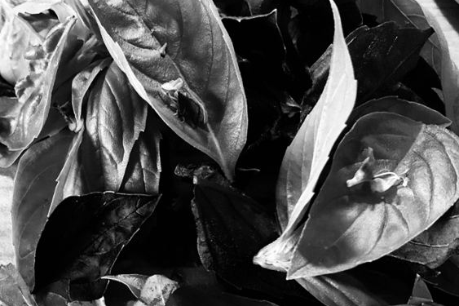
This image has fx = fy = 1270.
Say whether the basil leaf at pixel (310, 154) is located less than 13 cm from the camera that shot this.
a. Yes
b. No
b

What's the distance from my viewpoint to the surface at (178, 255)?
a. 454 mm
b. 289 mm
b

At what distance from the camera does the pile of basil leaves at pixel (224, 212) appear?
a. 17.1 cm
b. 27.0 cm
b

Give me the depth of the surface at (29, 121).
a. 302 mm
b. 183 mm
a

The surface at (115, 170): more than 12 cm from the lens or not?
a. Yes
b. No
a

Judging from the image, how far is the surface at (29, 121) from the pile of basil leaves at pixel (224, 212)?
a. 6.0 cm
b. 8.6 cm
a

